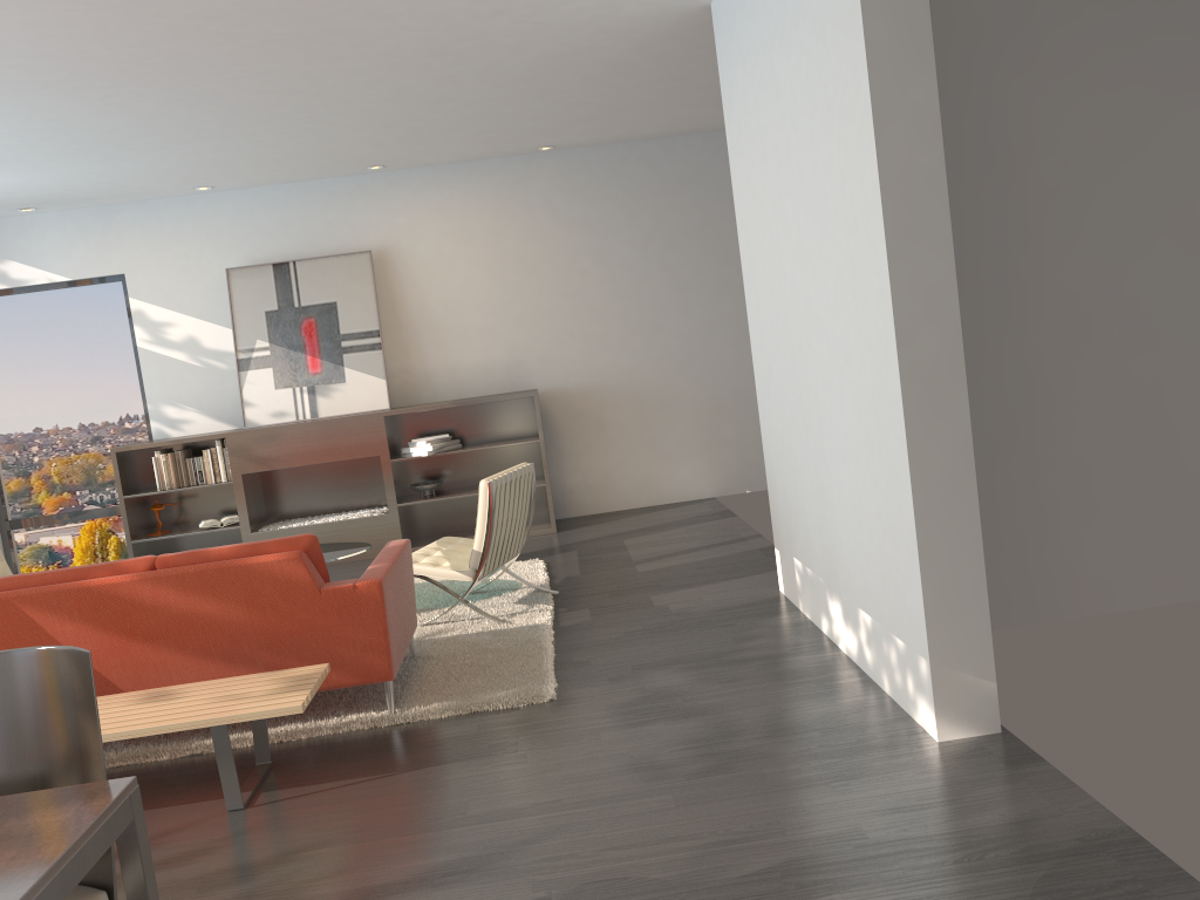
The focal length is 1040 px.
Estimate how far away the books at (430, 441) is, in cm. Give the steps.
Opposite edges: (408, 445), (452, 438)
Actual size ≈ 36.2 cm
Size in the image = √((452 − 408)² + (445 − 438)²) = 45 px
Depth = focal length × actual size ÷ size in the image = 1040 × 36.2 ÷ 45 = 836.6 cm
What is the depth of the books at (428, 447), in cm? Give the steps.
Opposite edges: (401, 451), (463, 445)
Actual size ≈ 50.7 cm
Size in the image = √((463 − 401)² + (451 − 445)²) = 62 px
Depth = focal length × actual size ÷ size in the image = 1040 × 50.7 ÷ 62 = 850.5 cm
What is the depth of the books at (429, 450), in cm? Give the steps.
Opposite edges: (400, 453), (462, 446)
Actual size ≈ 51.1 cm
Size in the image = √((462 − 400)² + (453 − 446)²) = 62 px
Depth = focal length × actual size ÷ size in the image = 1040 × 51.1 ÷ 62 = 857.2 cm
